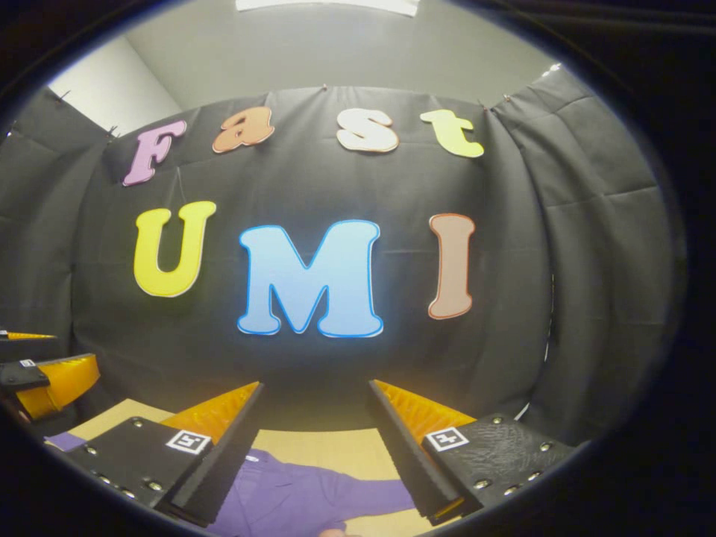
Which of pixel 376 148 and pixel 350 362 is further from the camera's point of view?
pixel 376 148

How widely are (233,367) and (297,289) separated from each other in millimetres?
311

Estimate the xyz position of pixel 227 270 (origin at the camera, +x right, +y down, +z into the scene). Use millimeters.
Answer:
(-341, 4, 562)

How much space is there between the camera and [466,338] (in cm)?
63.5

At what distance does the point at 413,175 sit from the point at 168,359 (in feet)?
3.221

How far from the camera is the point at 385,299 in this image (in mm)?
608

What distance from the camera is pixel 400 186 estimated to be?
0.655 meters

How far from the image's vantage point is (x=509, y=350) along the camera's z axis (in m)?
0.657

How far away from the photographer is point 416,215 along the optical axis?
2.133ft

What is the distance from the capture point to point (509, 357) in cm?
65.7

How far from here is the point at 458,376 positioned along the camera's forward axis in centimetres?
62.4

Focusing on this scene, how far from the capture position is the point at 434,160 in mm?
693

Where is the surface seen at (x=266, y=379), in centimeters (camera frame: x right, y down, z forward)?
(-23.4, 34.0, 54.7)

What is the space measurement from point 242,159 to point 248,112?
1.050ft

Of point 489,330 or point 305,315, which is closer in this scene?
point 305,315

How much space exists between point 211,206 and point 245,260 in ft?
0.737
